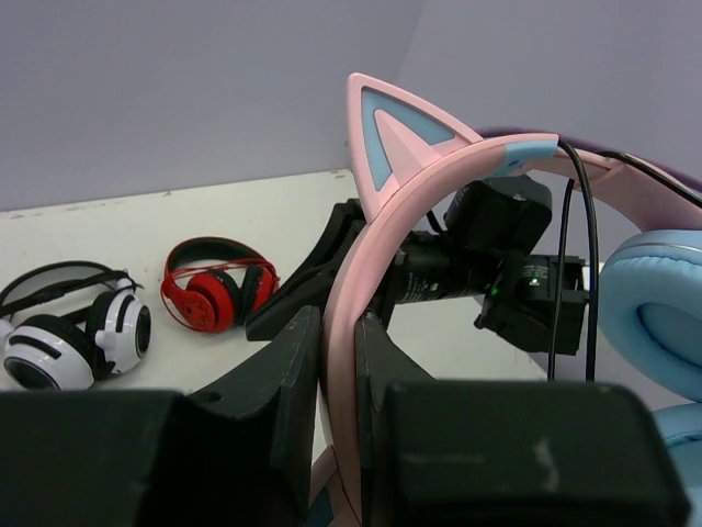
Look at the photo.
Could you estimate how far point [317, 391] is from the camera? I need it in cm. 13.8cm
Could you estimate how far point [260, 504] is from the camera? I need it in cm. 6.6cm
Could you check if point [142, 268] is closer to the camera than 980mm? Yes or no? yes
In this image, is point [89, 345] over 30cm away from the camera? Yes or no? yes
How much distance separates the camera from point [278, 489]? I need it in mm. 69mm
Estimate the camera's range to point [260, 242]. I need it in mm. 774mm
